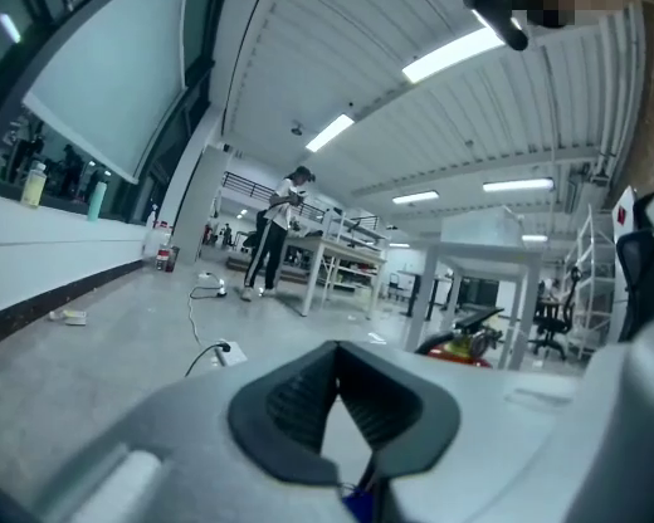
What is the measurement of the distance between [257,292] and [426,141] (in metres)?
3.314

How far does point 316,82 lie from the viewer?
6.158 feet

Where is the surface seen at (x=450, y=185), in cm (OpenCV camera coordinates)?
(261.3, -157.6, 336.7)

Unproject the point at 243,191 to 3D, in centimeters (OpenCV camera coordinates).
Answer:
(-245.0, -201.8, 503.5)

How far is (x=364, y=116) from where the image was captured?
2.205 metres

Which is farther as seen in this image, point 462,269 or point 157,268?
point 157,268

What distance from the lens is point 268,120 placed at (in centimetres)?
279.4

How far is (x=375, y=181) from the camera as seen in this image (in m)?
4.166

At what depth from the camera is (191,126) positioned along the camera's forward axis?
2073mm

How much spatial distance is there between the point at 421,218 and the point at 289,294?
399.2 cm

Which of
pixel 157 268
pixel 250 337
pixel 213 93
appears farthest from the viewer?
pixel 213 93

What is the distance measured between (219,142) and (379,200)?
13.408ft

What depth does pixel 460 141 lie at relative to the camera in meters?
2.178

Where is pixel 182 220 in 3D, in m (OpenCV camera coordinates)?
(-2.024, -0.548, 2.247)

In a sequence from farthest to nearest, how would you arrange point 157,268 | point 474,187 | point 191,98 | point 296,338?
point 474,187 → point 191,98 → point 157,268 → point 296,338

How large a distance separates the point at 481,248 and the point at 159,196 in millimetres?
3388

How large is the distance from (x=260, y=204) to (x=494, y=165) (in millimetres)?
5628

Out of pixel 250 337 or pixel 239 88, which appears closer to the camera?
pixel 250 337

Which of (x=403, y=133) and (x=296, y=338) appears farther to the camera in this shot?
(x=403, y=133)

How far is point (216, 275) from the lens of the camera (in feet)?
7.501

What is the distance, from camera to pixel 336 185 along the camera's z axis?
489.6 cm

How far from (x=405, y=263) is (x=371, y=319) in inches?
121.57

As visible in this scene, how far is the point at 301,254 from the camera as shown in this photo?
4737 mm
